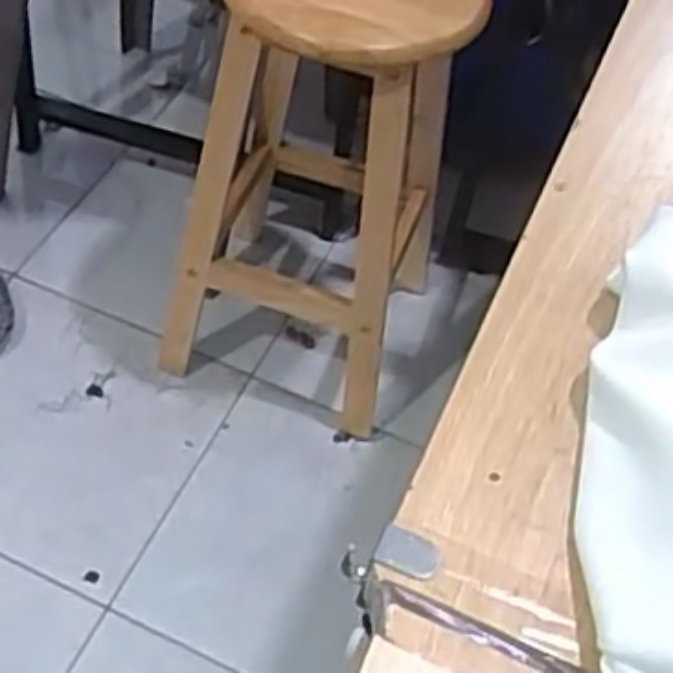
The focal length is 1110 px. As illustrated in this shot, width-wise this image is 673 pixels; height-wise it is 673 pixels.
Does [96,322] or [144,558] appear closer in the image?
[144,558]

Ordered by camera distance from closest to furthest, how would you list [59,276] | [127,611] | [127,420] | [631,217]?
[631,217] < [127,611] < [127,420] < [59,276]

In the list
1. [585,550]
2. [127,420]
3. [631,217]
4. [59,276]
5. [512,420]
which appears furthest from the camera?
[59,276]

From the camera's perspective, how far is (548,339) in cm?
61.8

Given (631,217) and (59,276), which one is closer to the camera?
(631,217)

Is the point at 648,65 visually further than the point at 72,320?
No

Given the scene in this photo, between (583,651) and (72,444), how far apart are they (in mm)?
1150

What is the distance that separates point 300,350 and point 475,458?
3.689 feet

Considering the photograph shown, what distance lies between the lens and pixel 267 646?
4.419ft

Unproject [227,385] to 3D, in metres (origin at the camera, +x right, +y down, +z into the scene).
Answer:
(-0.161, 0.071, 1.620)

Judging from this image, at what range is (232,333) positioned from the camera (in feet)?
5.53

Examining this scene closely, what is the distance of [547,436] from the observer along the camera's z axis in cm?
56.6

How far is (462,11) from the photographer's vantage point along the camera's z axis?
3.920 ft

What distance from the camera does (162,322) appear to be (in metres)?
1.64

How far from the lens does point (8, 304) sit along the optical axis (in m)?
1.66

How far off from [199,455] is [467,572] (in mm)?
1060

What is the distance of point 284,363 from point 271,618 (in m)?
0.41

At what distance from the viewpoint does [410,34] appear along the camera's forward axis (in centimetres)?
117.8

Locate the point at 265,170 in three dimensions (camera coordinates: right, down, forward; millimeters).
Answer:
(-110, -257, 1694)

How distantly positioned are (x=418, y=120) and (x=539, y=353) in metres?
0.91

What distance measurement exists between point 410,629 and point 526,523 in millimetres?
84

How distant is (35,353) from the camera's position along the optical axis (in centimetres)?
163.1

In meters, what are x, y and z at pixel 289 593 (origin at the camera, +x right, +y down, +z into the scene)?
(-0.060, 0.322, 1.408)
